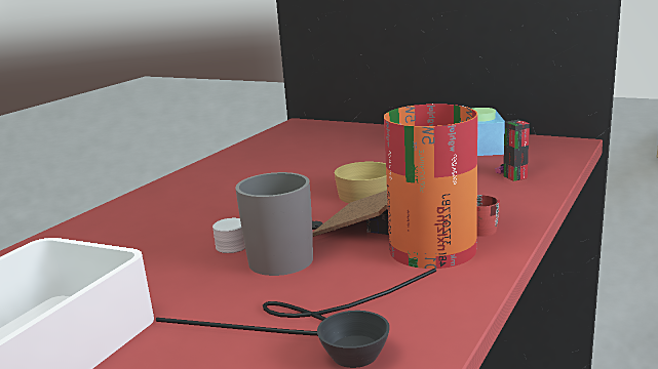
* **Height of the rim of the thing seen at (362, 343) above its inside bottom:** 2 cm
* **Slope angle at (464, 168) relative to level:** 90 deg
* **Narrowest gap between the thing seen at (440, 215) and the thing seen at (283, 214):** 9 cm
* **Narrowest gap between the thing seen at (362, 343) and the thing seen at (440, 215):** 16 cm
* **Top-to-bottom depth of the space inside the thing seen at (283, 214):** 10 cm
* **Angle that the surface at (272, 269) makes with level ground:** 86 deg
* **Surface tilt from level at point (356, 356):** 68 deg
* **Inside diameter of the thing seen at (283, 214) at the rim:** 8 cm
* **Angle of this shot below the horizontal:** 19 deg
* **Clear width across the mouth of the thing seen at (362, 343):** 6 cm
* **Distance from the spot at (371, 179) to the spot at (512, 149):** 24 cm
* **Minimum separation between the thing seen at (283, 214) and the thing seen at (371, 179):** 16 cm
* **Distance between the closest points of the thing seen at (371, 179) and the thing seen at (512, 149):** 18 cm
